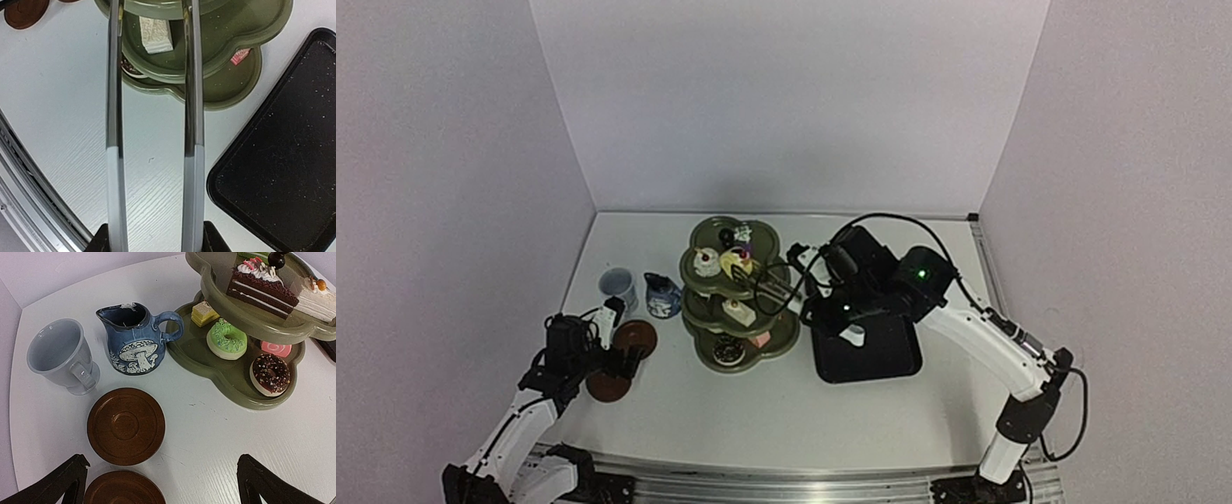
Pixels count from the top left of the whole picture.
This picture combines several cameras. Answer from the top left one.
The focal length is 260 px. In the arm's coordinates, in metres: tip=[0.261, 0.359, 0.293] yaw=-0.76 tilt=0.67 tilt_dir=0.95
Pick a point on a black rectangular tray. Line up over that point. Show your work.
Black rectangular tray: at (308, 162)
Going straight down, the gripper lands at: (180, 175)
Offset right in the picture ≈ 0.206 m
Offset up in the picture ≈ 0.007 m
Picture right, in the arm's axes = (cos(yaw), sin(yaw)) = (cos(-0.76), sin(-0.76)) = (0.725, -0.689)
Picture up, in the arm's axes = (-sin(yaw), cos(yaw)) = (0.689, 0.725)
Move = offset right * picture right + offset up * picture up = 0.206 * (0.725, -0.689) + 0.007 * (0.689, 0.725) = (0.154, -0.137) m
Target = tip + move = (0.261, 0.359) + (0.154, -0.137) = (0.415, 0.222) m
Distance to move = sqrt(0.154^2 + (-0.137)^2) = 0.206 m
Already lined up (within 0.02 m)? 0.206 >= 0.02, so no
